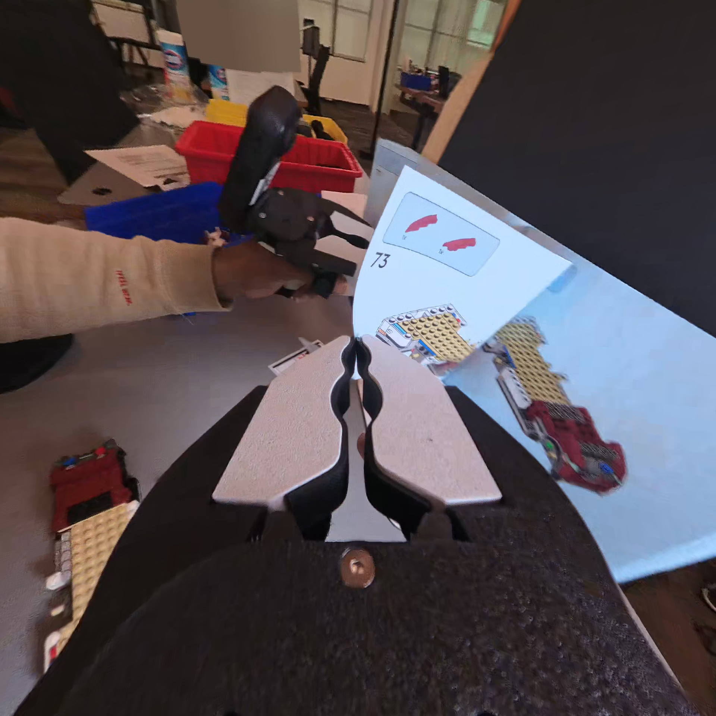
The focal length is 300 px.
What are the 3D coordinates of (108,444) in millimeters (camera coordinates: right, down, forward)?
(-254, 88, 306)

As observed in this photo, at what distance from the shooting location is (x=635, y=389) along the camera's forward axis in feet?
0.545

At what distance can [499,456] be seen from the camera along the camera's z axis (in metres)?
0.073

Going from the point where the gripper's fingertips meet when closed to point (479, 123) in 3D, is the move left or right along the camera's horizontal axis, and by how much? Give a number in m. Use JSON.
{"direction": "right", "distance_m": 0.100}

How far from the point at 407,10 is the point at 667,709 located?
7.422 meters

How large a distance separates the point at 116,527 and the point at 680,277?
443 mm

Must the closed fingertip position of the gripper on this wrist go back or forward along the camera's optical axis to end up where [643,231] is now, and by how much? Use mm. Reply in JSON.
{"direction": "forward", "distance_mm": 22}

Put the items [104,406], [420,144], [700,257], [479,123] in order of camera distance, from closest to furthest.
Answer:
[700,257] → [479,123] → [104,406] → [420,144]

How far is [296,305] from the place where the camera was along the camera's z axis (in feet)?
1.810

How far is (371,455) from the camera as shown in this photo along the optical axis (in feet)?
0.241

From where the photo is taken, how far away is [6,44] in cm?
75.8

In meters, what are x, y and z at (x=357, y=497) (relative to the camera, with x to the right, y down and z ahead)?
(0.000, 0.158, 0.339)

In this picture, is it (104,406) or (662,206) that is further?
(104,406)

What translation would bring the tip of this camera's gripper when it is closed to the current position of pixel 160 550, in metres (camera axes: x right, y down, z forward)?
(-0.036, 0.044, -0.089)

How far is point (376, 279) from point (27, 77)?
50.95 inches

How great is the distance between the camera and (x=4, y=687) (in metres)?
0.212

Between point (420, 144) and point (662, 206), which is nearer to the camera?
point (662, 206)

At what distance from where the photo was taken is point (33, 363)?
1.206 ft

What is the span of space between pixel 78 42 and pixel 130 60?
4727 mm

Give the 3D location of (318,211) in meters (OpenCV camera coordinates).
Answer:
(-0.038, -0.138, 0.284)

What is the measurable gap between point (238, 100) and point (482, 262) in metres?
1.433

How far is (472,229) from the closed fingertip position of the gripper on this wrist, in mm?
82

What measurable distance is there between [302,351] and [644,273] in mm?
400

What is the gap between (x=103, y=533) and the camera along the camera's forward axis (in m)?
0.264

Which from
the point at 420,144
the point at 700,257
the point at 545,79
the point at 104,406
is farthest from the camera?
the point at 420,144

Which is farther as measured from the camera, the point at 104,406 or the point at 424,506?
the point at 104,406

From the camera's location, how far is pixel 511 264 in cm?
16.8
